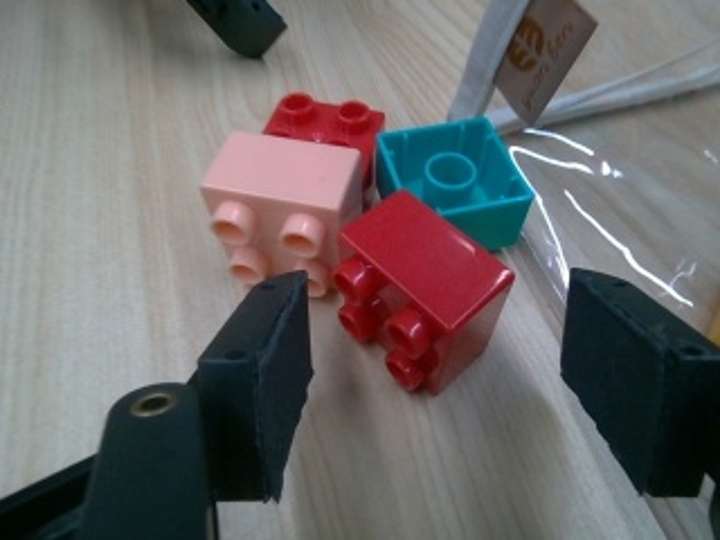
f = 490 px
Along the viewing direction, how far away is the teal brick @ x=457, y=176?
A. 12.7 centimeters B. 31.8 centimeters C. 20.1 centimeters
A. 12.7 centimeters

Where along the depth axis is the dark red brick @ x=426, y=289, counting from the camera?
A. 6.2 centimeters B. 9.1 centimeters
B. 9.1 centimeters

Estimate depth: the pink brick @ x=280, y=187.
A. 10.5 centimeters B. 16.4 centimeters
A. 10.5 centimeters

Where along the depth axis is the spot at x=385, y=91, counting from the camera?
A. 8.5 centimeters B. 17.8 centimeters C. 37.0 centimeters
B. 17.8 centimeters

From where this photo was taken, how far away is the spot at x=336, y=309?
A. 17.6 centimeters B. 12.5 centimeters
B. 12.5 centimeters

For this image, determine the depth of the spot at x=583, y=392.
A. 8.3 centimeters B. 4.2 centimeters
A. 8.3 centimeters

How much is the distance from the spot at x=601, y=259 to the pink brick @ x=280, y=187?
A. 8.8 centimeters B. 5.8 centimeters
A. 8.8 centimeters

